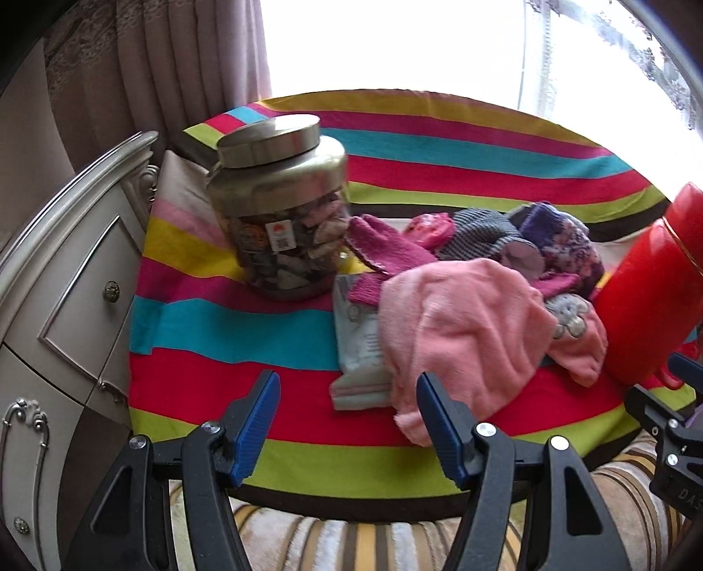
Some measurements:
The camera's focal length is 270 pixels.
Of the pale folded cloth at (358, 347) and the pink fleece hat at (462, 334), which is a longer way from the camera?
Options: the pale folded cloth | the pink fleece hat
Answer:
the pale folded cloth
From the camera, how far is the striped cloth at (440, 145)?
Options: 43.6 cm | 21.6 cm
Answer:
43.6 cm
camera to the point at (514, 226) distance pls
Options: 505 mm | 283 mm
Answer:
283 mm
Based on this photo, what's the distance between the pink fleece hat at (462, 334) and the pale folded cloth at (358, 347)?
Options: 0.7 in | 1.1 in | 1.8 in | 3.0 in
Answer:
3.0 in
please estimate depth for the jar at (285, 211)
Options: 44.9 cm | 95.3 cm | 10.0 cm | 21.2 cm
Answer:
21.2 cm
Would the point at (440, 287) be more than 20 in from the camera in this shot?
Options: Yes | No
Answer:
No
